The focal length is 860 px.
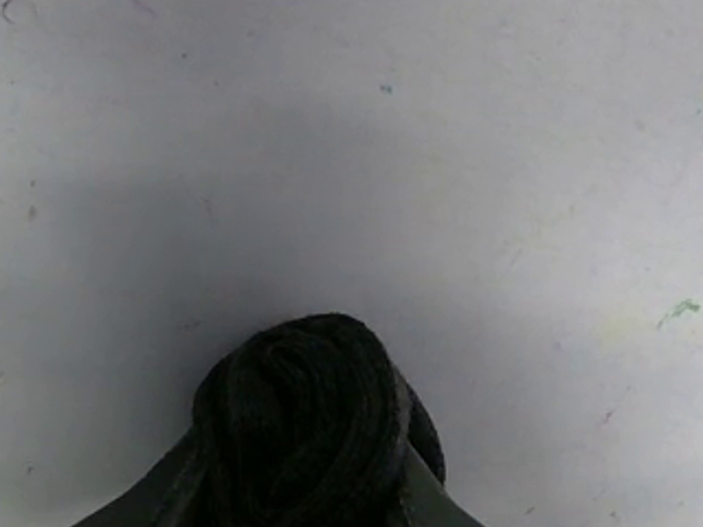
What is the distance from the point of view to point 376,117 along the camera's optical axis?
13.2 centimetres

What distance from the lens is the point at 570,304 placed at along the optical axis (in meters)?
0.170

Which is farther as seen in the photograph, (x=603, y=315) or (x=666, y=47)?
(x=603, y=315)

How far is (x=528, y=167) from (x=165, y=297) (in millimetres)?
65

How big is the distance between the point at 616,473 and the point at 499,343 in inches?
2.54

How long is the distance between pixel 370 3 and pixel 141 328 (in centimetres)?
5.9

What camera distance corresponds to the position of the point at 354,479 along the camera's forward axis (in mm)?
122

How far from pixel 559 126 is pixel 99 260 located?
0.078m

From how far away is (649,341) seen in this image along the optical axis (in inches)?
7.33

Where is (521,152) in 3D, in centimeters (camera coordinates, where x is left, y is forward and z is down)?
(-2.8, 14.7, -1.8)

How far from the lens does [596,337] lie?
17.8 cm

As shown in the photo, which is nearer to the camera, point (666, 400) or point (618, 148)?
point (618, 148)

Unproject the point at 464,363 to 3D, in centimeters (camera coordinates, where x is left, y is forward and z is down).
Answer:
(-2.2, 16.7, 2.0)

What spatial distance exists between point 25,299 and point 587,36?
0.095 m

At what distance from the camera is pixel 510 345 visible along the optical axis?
16.9 centimetres

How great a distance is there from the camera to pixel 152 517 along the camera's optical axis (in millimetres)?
98

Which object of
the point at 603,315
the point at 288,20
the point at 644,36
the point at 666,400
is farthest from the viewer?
the point at 666,400

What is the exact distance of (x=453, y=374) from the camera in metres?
0.168

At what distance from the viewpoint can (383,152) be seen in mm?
136

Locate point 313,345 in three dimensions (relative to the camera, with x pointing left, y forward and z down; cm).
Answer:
(0.6, 13.9, 1.4)

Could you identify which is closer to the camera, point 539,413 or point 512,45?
point 512,45

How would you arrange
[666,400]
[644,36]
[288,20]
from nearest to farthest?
[288,20]
[644,36]
[666,400]

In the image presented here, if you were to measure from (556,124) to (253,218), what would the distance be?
0.175 feet
